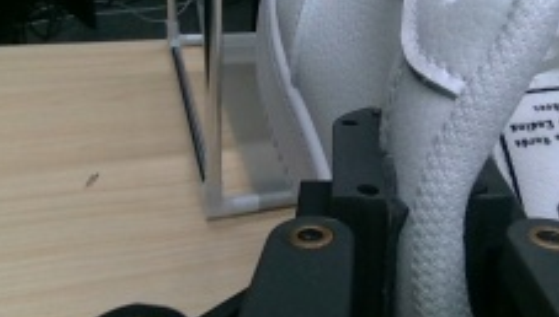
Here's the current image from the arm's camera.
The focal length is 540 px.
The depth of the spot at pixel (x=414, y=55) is 3.4 inches.
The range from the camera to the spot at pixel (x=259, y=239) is 13.8 inches.
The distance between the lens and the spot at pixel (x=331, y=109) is 5.1 inches.
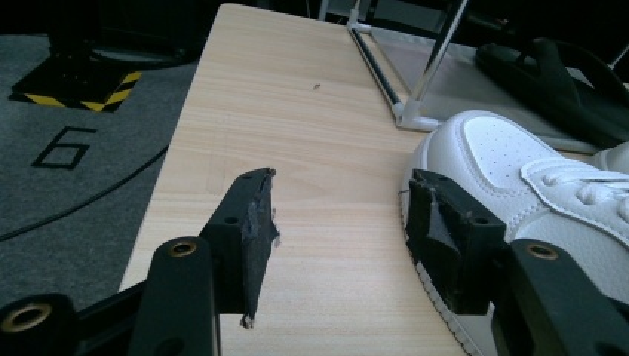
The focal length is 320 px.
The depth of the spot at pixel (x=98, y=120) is 45.4 inches.
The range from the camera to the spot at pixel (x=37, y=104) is 45.1 inches.
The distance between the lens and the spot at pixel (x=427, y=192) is 3.5 inches.
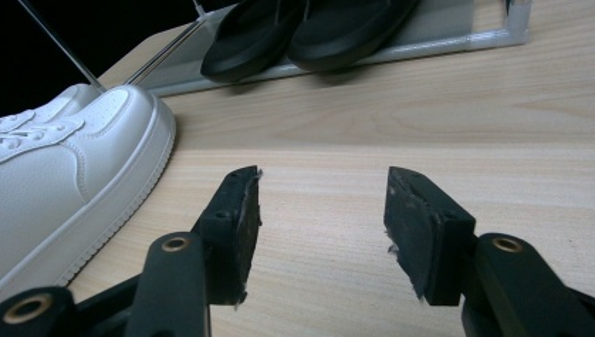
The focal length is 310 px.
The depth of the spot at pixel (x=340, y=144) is 8.1 inches.
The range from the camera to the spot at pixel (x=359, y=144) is 7.9 inches.
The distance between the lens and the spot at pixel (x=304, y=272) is 6.0 inches.
